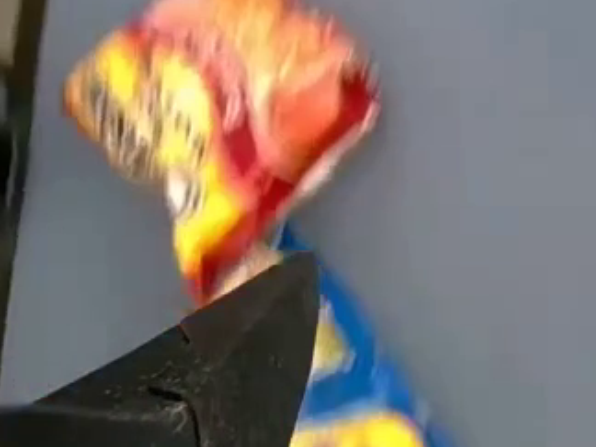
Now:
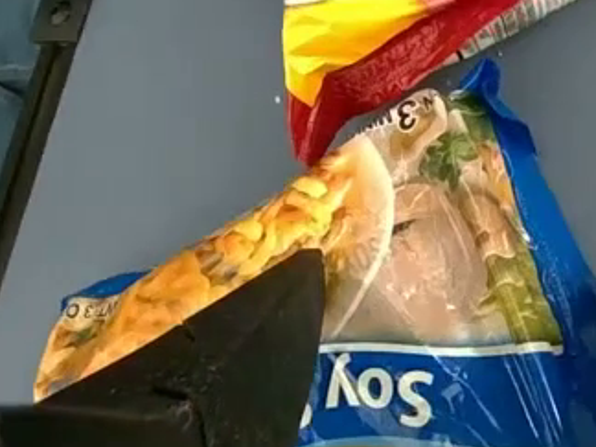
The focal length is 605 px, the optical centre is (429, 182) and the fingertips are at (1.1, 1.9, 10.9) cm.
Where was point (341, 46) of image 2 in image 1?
[206, 240]
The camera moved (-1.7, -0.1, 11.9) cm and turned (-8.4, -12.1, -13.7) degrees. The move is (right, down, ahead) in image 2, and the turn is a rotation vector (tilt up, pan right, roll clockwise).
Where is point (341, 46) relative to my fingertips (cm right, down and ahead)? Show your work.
Same point in image 1: (206, 240)
Lens distortion: small
Corrected for the turn = (206, 240) rotated by (8.4, 12.1, 13.7) degrees = (345, 114)
Parallax in y = 114 - 46 = 68 px
Pixels from centre = 114 - 182 = -68 px
Depth = (focal length · move down - pixels from centre · move ahead) / parallax = (605 · (-0.1) - (-68) · 11.9) / 68 = (-60.5 - (-809.2)) / 68 = 748.7 / 68 = 11.0 cm
Right of the camera = (x - centre x) · depth / focal length = (341 - 429) · 11.0 / 605 = -1.6 cm
Down from the camera = (y - centre y) · depth / focal length = (46 - 182) · 11.0 / 605 = -2.5 cm
Offset = (right, down, depth) - fingertips = (-1.6, -2.5, 11.0) - (1.1, 1.9, 10.9) = (-2.7, -4.4, 0.1) cm
Between the fingers? no
